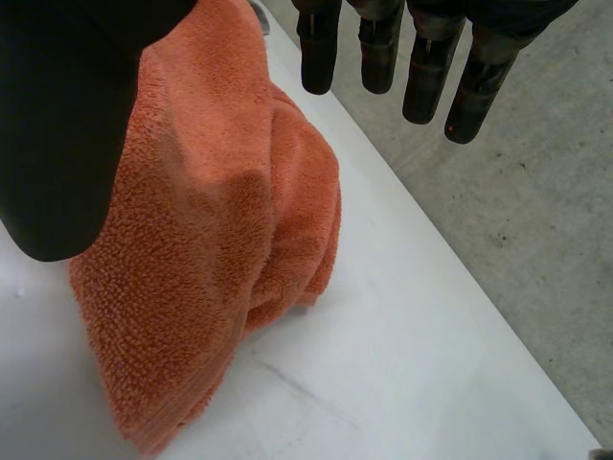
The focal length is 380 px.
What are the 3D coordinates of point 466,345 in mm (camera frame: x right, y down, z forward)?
(185, 134, 423)

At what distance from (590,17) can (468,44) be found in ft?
0.528

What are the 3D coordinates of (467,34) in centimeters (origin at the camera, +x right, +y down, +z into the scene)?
(27.6, -32.2, 62.7)

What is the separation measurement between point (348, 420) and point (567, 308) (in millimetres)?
491

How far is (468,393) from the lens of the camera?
35.3cm

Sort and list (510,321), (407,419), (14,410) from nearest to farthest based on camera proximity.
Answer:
(14,410), (407,419), (510,321)

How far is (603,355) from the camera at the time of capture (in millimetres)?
533

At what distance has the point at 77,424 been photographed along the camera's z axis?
13.9 cm

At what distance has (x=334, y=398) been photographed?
23.4cm

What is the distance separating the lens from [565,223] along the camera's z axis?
0.555 metres

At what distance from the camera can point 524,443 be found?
0.368 metres

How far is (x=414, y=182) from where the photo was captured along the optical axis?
68.8 cm

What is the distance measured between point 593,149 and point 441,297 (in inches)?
12.75

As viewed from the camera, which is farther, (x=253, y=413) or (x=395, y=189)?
(x=395, y=189)

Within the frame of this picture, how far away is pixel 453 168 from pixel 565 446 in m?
0.418

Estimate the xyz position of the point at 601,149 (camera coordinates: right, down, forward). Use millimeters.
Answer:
(423, -110, 528)

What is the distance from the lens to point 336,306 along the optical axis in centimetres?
29.7

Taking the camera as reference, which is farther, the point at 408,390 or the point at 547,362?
the point at 547,362

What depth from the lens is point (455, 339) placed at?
40.9 centimetres

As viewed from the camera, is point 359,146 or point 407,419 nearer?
point 407,419

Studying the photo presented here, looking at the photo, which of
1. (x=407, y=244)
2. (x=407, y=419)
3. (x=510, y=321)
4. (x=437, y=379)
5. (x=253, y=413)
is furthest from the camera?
(x=510, y=321)

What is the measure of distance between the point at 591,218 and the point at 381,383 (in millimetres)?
463

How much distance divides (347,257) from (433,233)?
0.324 metres
